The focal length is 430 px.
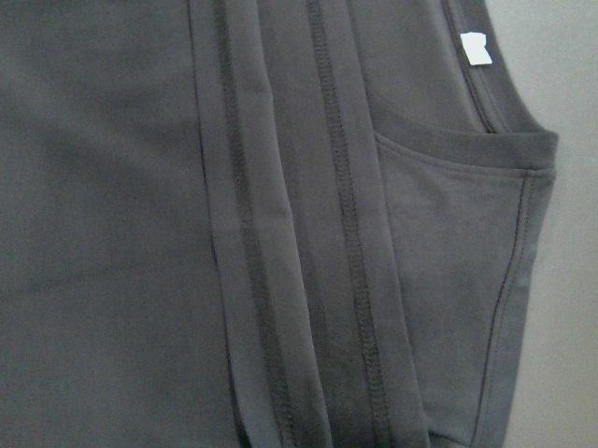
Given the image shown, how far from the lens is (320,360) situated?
19.1 centimetres

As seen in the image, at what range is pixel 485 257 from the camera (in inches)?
7.97

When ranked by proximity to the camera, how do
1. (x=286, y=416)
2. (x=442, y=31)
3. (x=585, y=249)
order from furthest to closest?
(x=442, y=31)
(x=585, y=249)
(x=286, y=416)

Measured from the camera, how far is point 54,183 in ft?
0.688

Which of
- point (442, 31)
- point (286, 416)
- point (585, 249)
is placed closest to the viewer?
point (286, 416)

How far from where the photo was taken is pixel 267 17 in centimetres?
22.9

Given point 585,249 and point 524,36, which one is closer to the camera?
point 585,249

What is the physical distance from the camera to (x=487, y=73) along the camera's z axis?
0.734 feet

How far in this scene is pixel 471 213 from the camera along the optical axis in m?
0.208

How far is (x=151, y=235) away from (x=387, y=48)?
0.506 feet

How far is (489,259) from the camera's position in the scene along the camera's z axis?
202 mm

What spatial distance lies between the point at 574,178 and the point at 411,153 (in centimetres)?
8.1

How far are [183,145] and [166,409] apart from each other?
0.402ft

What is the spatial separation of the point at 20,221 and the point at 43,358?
0.066m

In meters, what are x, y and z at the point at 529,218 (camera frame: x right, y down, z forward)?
(0.110, -0.002, 0.207)

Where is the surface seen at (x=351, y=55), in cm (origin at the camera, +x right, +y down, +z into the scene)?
(2.7, -8.7, 22.4)

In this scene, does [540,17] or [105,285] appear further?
[540,17]

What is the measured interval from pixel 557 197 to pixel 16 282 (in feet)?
0.853

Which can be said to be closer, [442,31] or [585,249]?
[585,249]

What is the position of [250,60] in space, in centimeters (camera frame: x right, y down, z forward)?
(-2.6, -8.4, 22.4)

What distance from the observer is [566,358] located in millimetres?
194

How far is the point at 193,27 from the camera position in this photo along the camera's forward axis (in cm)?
22.8

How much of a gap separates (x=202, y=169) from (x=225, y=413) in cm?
11.3
